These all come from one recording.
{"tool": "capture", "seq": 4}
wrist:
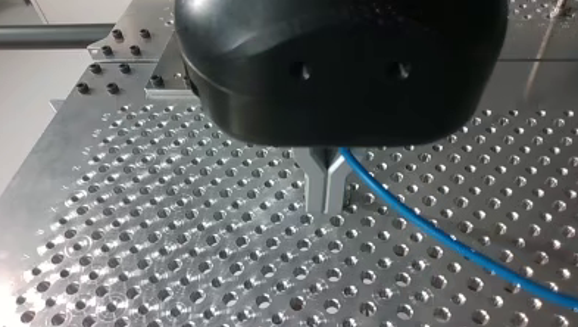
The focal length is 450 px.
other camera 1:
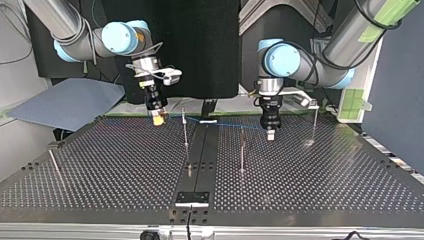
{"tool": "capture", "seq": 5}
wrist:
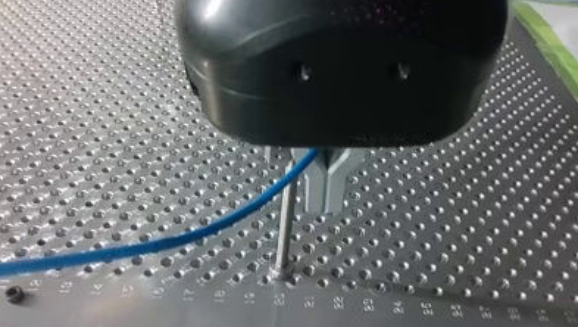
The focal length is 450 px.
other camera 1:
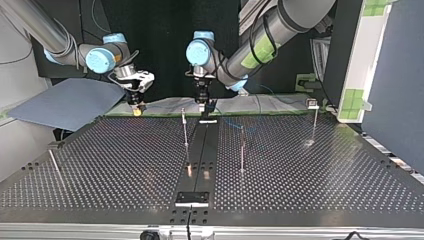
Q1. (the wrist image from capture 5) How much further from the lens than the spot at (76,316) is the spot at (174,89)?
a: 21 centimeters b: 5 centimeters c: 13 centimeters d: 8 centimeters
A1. a: 21 centimeters

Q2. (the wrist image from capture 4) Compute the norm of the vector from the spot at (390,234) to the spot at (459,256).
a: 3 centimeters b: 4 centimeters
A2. b: 4 centimeters

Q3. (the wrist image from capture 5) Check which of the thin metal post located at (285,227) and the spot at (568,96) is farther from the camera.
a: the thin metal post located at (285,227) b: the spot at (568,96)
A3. b: the spot at (568,96)

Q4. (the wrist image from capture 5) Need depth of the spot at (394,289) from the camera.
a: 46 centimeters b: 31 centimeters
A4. b: 31 centimeters

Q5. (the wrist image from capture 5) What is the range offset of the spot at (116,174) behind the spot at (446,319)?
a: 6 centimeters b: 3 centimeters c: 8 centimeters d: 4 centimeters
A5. c: 8 centimeters

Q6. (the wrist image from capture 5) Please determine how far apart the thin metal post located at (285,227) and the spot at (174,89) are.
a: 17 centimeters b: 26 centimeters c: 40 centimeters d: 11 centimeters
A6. b: 26 centimeters

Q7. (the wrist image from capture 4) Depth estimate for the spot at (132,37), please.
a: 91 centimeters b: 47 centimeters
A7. b: 47 centimeters

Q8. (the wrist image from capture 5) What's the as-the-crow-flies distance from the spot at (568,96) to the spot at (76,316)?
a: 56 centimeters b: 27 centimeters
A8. a: 56 centimeters

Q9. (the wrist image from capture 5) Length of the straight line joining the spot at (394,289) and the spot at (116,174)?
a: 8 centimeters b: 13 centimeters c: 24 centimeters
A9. c: 24 centimeters

